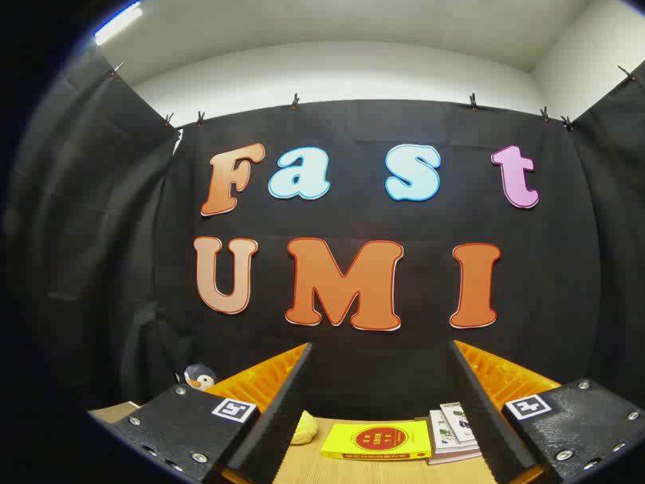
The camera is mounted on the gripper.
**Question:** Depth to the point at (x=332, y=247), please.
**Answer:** 84.2 cm.

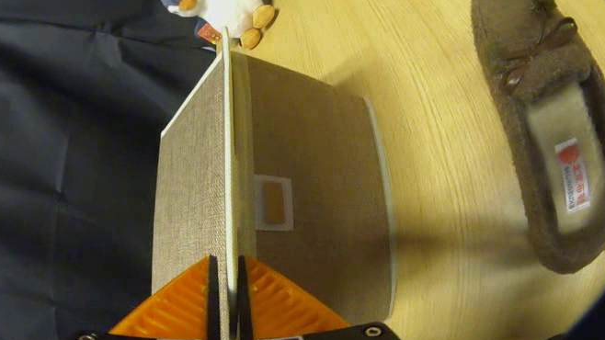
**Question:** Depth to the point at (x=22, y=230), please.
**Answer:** 53.9 cm.

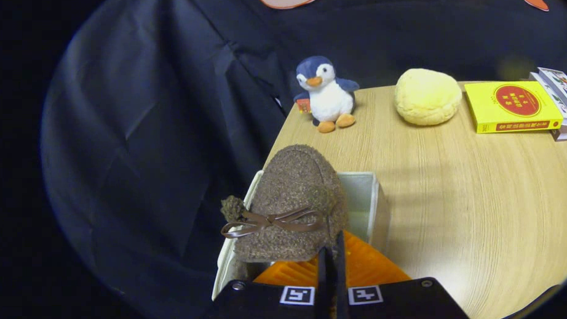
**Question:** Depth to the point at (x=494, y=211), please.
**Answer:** 20.1 cm.

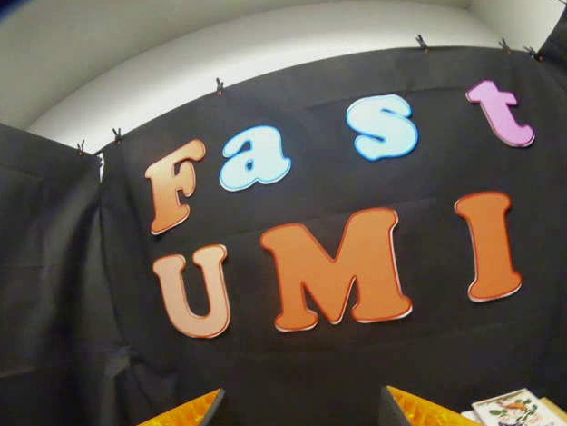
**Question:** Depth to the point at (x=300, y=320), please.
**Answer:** 75.6 cm.

